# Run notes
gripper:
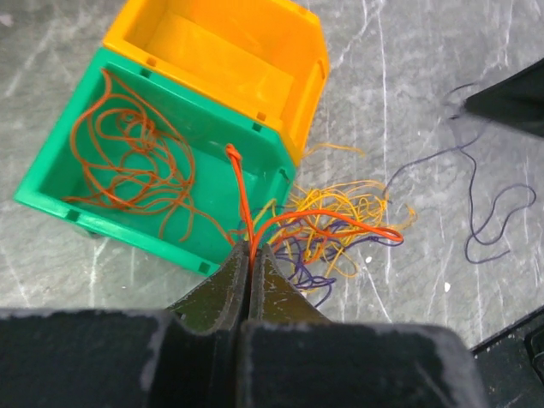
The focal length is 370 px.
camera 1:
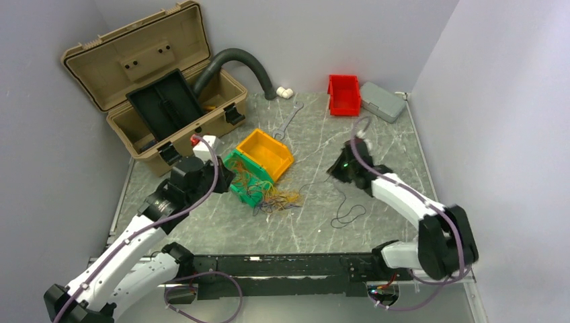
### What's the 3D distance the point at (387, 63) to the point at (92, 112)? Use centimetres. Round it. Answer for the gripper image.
35

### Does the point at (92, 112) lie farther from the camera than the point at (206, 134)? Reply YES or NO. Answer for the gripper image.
NO

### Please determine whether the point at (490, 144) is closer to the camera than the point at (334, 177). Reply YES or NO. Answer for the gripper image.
NO

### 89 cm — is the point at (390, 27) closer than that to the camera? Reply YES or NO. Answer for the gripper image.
YES

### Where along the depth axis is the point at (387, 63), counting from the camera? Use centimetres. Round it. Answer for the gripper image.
45

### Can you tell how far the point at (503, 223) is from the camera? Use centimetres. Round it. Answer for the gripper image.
47

